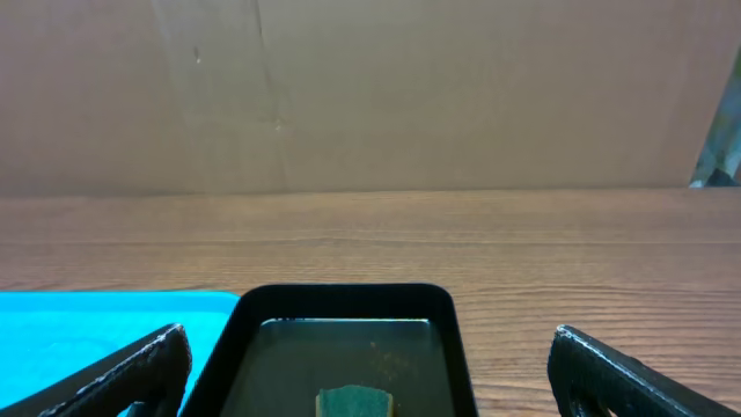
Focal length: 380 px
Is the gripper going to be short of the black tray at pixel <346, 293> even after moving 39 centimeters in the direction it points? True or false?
false
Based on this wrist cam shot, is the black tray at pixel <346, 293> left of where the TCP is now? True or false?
true
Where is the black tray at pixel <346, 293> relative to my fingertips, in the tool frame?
left 2.0 centimeters, down 14.5 centimeters and forward 21.0 centimeters
